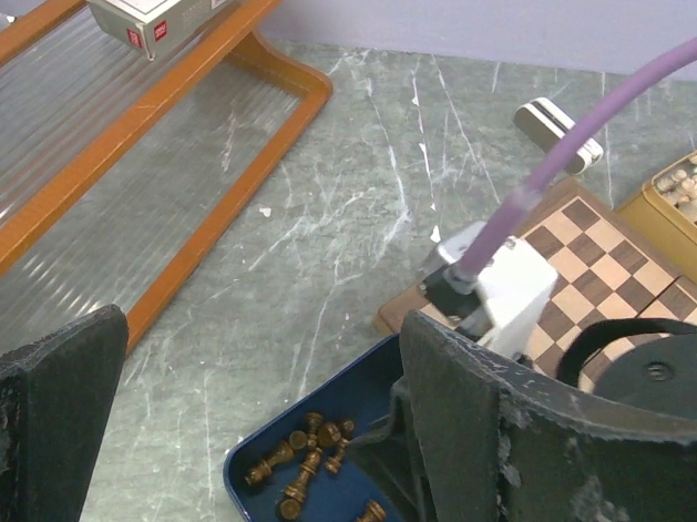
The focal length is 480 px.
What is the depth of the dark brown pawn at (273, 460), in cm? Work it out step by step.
Real size ≈ 4.1 cm
Endpoints: (248, 484), (290, 446)
Size in pixels = √((290 - 248)² + (484 - 446)²) = 57 px
Depth = focal length × real size / size in pixels = 480 × 4.1 / 57 = 34.5 cm
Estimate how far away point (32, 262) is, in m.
0.44
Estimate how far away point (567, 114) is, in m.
0.60
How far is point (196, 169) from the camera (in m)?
0.51
